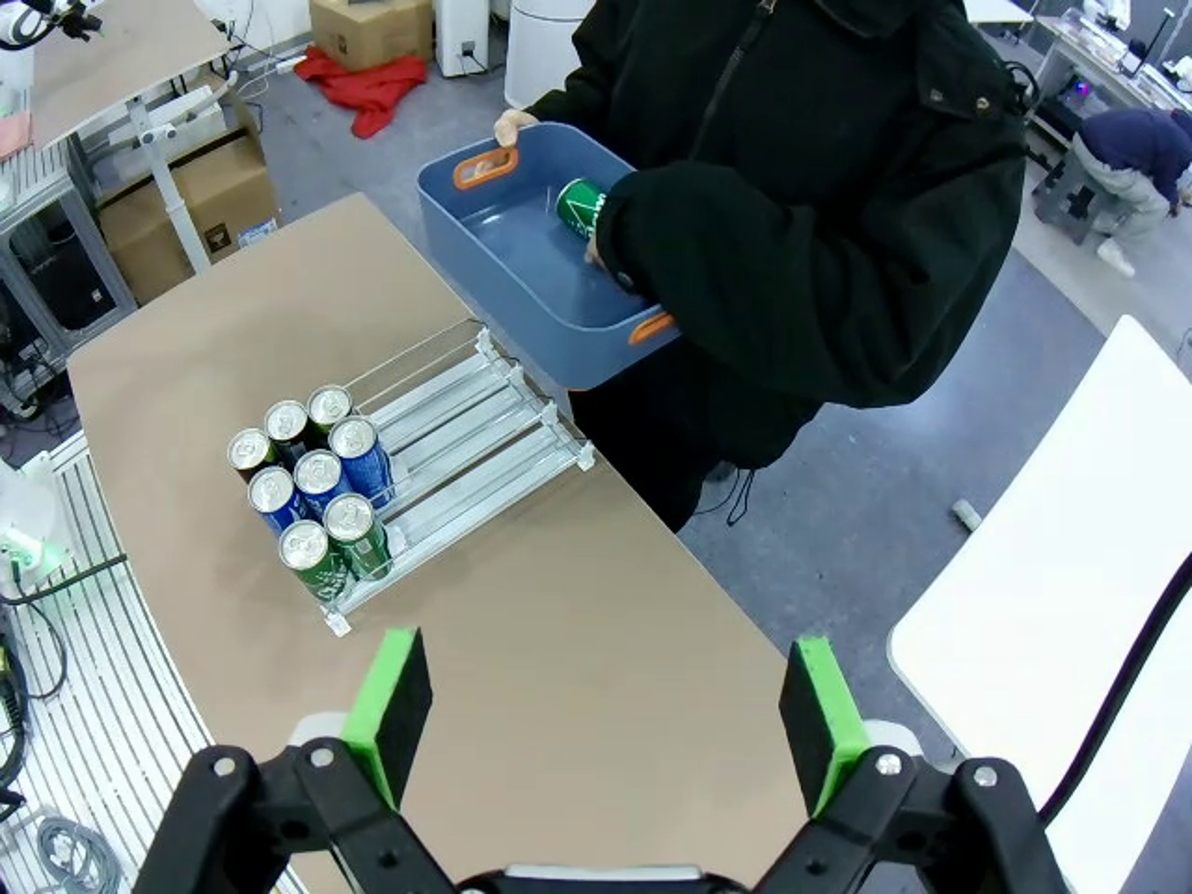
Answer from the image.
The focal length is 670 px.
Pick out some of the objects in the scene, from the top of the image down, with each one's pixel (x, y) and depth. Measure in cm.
1. white trash bin: [541, 56]; 225.9 cm
2. red cloth: [375, 94]; 251.7 cm
3. cardboard box: [230, 196]; 180.4 cm
4. black soda can: [289, 427]; 69.0 cm
5. white can rack: [464, 433]; 84.8 cm
6. black soda can: [248, 451]; 67.2 cm
7. blue soda can: [365, 464]; 68.7 cm
8. blue soda can: [319, 477]; 65.1 cm
9. blue soda can: [272, 492]; 63.5 cm
10. white table: [1015, 647]; 78.3 cm

